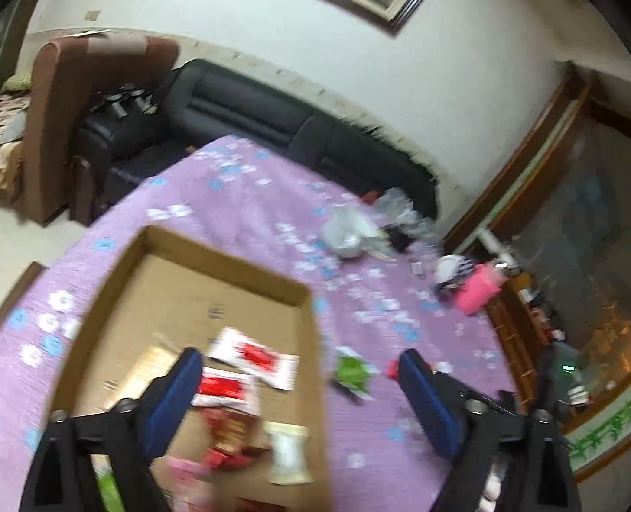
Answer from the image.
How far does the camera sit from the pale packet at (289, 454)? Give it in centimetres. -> Roughly 16.8 cm.
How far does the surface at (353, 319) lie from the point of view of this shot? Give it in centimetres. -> It's about 35.9 cm away.
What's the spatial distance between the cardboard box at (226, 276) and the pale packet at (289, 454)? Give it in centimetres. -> About 19.4 cm.
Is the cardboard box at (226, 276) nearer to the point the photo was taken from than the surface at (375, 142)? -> yep
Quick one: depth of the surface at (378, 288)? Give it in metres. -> Depth: 0.446 m.
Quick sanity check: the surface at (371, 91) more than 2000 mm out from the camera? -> nope
